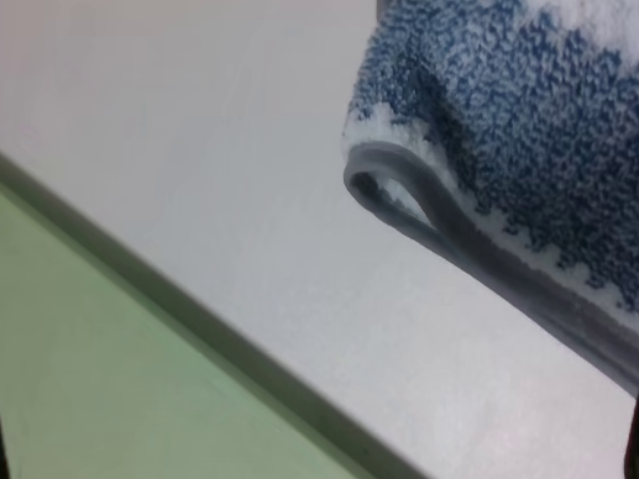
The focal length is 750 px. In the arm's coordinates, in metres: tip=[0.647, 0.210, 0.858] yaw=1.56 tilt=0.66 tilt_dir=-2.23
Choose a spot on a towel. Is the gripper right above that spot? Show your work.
Towel: pixel (528, 298)
Going straight down, the gripper lands at: (490, 358)
Gap right in the image ≈ 0.019 m
Gap up in the image ≈ 0.020 m
Image right, in the arm's axes = (cos(yaw), sin(yaw)) = (cos(1.56), sin(1.56)) = (0.011, 1.000)
Image up, in the arm's axes = (-sin(yaw), cos(yaw)) = (-1.000, 0.011)
Move = gap right * image right + gap up * image up = 0.019 * (0.011, 1.000) + 0.020 * (-1.000, 0.011) = (-0.020, 0.019) m
Target = tip + move = (0.647, 0.210) + (-0.020, 0.019) = (0.627, 0.229) m
Length of the move = sqrt((-0.020)^2 + 0.019^2) = 0.028 m
Lined up (within 0.02 m)? 0.028 >= 0.02, so no
